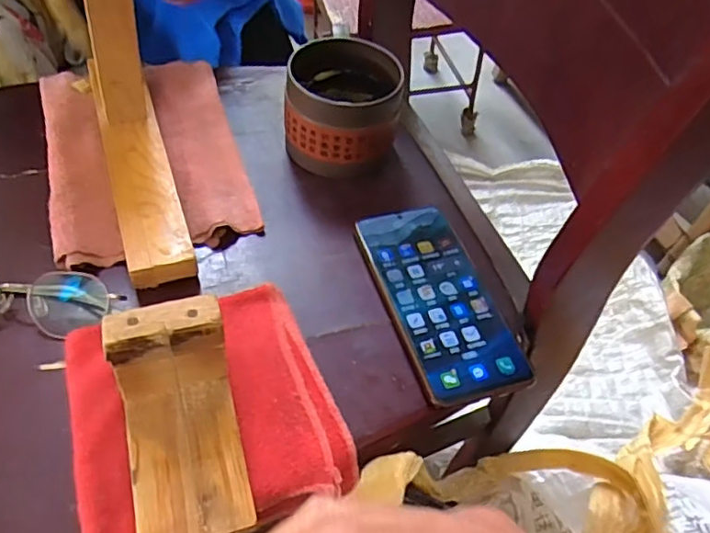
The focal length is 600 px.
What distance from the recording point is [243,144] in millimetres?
520

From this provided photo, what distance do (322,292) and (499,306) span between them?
129 mm

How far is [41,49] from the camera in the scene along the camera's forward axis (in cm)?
63.6

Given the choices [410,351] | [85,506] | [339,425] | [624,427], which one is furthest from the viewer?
[624,427]

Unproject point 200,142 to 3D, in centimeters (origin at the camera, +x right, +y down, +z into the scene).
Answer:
(-13.3, -10.6, 51.2)

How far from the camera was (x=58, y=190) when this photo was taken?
455 millimetres

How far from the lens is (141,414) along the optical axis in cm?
34.2

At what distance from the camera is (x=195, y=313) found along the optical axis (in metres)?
0.315

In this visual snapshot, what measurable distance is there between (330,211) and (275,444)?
0.199m

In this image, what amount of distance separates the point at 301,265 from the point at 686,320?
66.6cm

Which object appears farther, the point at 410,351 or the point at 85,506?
the point at 410,351

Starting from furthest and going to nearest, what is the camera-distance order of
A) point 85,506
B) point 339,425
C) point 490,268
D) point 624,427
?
point 624,427, point 490,268, point 339,425, point 85,506

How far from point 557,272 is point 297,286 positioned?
181 millimetres

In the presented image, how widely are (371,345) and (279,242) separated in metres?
0.111

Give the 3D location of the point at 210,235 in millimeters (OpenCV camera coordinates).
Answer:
(-109, -23, 450)

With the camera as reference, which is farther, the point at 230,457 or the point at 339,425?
the point at 339,425

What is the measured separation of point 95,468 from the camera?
333 mm

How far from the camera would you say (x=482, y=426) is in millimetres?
576

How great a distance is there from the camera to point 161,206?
17.38 inches

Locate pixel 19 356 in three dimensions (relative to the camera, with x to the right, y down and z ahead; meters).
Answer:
(-0.214, 0.057, 0.378)

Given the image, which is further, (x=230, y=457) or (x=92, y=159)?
(x=92, y=159)

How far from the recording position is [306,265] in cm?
45.4

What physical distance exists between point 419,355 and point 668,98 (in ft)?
0.687
